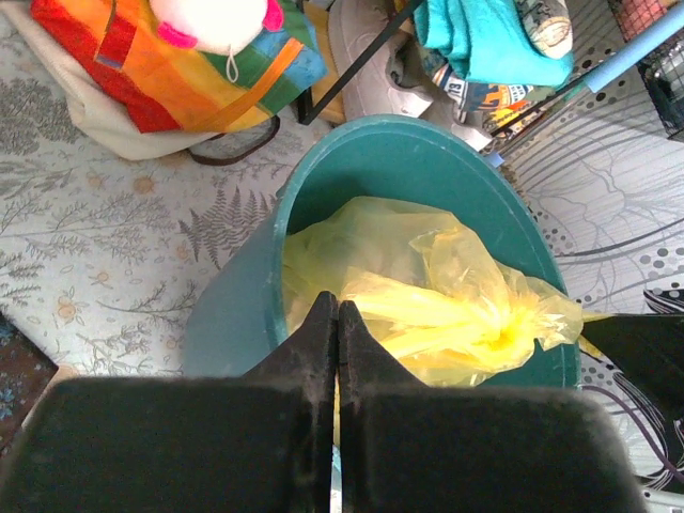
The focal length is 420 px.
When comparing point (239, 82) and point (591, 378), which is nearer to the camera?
point (239, 82)

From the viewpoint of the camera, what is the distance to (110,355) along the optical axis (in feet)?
1.220

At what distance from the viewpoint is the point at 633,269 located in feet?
2.381

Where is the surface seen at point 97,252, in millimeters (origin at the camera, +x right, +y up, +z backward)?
(-232, 10, -391)

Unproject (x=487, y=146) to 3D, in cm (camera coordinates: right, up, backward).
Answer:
(21.2, 16.8, -59.8)

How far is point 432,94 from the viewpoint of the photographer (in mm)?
542

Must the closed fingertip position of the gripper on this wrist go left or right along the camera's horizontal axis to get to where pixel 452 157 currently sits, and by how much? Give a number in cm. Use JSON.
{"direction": "right", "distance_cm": 8.3}

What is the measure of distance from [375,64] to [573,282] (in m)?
0.576

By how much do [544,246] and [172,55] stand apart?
1.383ft

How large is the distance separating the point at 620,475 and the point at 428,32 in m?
0.466

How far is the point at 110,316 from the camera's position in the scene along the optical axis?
1.251ft

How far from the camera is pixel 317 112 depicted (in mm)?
563

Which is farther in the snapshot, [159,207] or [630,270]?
[630,270]

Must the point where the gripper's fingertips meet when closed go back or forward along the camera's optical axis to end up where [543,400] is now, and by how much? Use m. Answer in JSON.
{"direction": "back", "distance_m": 0.116}

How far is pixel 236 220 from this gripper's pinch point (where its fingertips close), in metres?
0.365

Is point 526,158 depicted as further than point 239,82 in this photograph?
Yes

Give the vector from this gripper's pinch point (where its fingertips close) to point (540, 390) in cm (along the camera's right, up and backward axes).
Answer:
(1.8, 0.5, 11.5)

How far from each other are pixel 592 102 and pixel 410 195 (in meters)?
0.640

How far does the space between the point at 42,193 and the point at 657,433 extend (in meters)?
0.960

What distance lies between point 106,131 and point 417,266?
1.157ft

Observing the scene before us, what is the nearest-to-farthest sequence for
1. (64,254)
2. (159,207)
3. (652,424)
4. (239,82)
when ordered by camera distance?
(64,254) < (159,207) < (239,82) < (652,424)

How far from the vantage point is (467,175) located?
0.314m

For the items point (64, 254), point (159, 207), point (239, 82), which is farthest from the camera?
point (239, 82)

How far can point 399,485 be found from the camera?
1.19 inches

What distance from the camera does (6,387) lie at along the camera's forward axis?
306 millimetres

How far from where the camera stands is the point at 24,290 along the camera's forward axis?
0.349m

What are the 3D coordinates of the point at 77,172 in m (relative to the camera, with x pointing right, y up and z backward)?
(-0.258, 0.089, -0.401)
